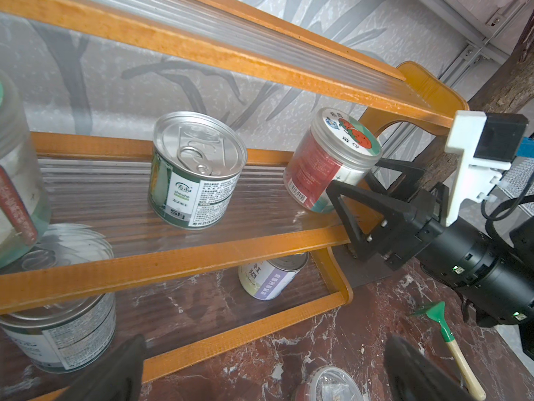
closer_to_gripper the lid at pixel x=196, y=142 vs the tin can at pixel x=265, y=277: The lid
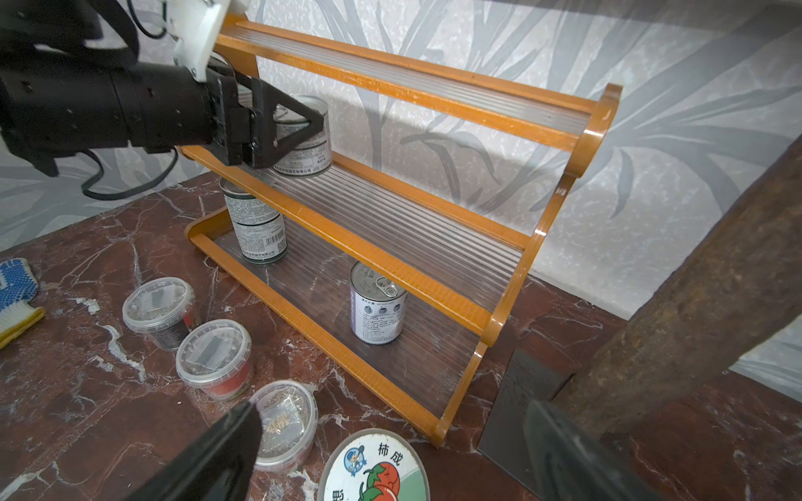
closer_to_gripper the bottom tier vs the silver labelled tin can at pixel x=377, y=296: The silver labelled tin can
